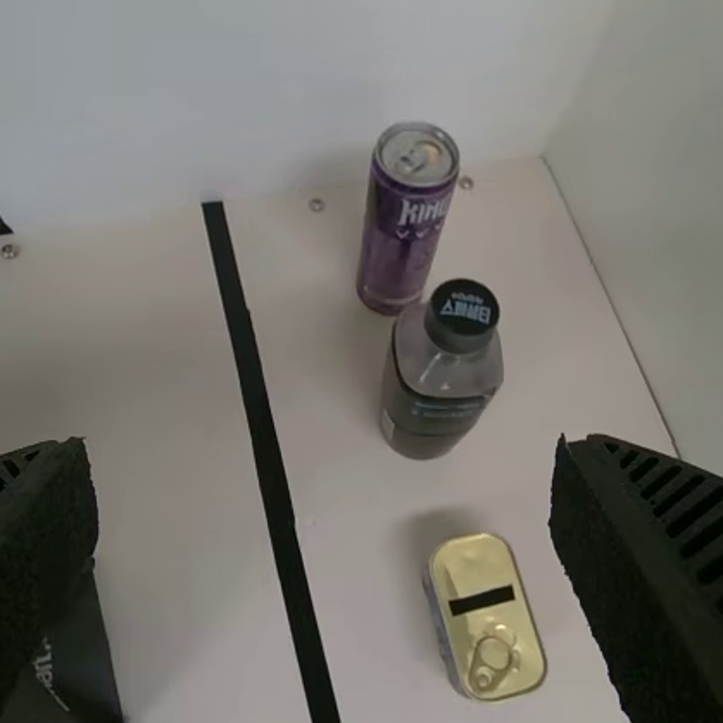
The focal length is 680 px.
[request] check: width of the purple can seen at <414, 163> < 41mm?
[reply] no
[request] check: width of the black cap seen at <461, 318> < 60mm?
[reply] yes
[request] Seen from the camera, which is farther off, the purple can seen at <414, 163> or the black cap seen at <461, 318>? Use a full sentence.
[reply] In terms of distance to the camera, between the purple can seen at <414, 163> and the black cap seen at <461, 318> the larger belongs to the purple can.
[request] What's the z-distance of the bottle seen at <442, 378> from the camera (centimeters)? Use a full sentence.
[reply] The bottle seen at <442, 378> appears at a camera distance of 39.4cm.
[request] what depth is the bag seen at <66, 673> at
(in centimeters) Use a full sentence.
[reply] The bag seen at <66, 673> lies at roughly 39.9cm from the camera.
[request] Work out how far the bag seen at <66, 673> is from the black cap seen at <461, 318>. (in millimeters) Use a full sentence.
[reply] The distance separating the bag seen at <66, 673> and the black cap seen at <461, 318> is roughly 310mm.
